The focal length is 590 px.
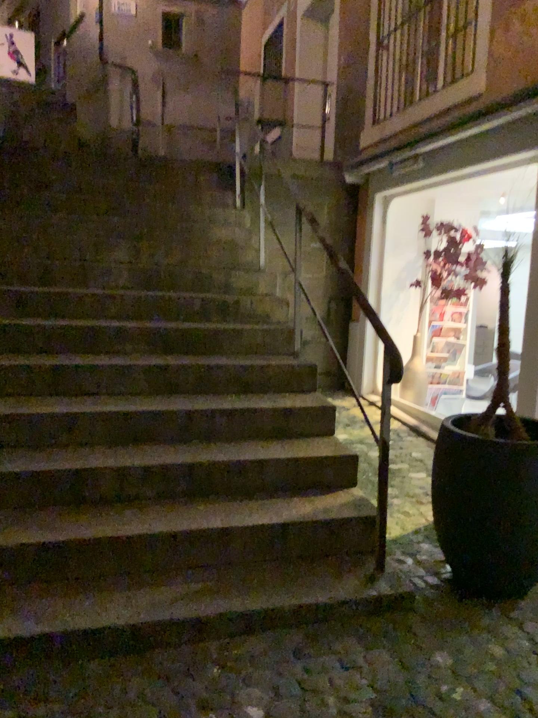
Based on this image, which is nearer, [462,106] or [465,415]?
[465,415]

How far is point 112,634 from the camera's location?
2.03 meters

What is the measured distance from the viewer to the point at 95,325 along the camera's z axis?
11.3 ft

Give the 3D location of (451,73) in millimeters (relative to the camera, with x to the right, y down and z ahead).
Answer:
(1298, -1969, 4207)

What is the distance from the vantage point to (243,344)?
3523mm

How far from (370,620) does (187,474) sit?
0.97 meters

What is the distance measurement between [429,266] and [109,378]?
2.73 metres

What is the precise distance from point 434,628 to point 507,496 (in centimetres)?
55

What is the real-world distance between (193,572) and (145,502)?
1.27 feet

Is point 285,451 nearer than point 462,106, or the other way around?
point 285,451

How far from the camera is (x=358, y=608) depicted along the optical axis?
7.29 ft

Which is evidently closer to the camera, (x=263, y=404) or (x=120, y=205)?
(x=263, y=404)

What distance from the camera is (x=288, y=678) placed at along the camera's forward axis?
6.18ft

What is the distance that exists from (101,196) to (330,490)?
10.7ft

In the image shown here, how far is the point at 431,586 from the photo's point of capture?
237cm

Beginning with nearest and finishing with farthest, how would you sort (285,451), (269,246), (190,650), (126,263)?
(190,650) < (285,451) < (126,263) < (269,246)

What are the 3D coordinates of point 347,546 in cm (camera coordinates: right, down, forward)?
(34, 83, 251)

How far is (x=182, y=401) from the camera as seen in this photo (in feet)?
9.94

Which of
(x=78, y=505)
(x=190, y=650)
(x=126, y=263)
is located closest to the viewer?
(x=190, y=650)

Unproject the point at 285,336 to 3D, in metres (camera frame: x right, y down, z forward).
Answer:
(0.11, -0.09, 3.67)

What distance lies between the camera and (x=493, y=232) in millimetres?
2383

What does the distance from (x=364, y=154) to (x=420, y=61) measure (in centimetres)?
78

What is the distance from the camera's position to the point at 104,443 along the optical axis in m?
2.71
